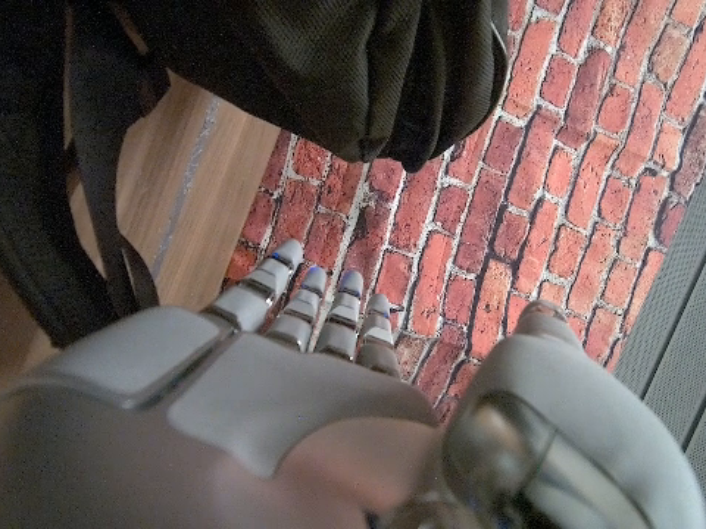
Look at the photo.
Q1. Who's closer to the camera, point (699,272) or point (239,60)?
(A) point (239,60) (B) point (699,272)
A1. A

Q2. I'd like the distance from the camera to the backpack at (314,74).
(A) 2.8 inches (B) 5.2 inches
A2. B

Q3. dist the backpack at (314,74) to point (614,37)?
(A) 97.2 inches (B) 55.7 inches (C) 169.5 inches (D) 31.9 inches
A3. D

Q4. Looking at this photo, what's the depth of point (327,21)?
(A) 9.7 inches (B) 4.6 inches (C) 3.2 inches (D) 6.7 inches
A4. B

